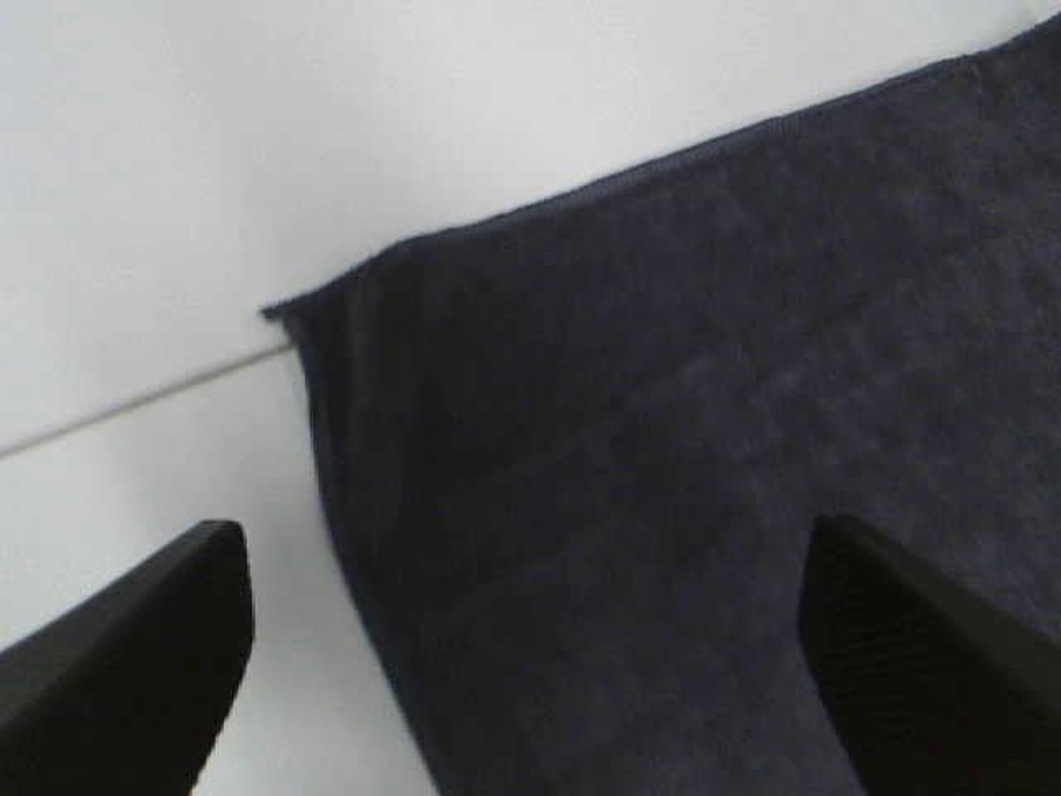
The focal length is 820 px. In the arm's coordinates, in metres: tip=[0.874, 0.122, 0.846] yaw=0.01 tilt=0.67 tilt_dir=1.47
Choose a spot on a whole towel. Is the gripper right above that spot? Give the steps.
Whole towel: at (594, 402)
Going straight down, the gripper lands at: (478, 594)
Error right in the picture ≈ 0.035 m
Error up in the picture ≈ 0.058 m
Picture right, in the arm's axes = (cos(yaw), sin(yaw)) = (cos(0.01), sin(0.01)) = (1.000, 0.010)
Picture up, in the arm's axes = (-sin(yaw), cos(yaw)) = (-0.010, 1.000)
Move = error right × picture right + error up × picture up = 0.035 × (1.000, 0.010) + 0.058 × (-0.010, 1.000) = (0.034, 0.058) m
Target = tip + move = (0.874, 0.122) + (0.034, 0.058) = (0.908, 0.180) m
Distance to move = √(0.034² + 0.058²) = 0.067 m
Lined up (within 0.02 m)? 0.067 ≥ 0.02, so no
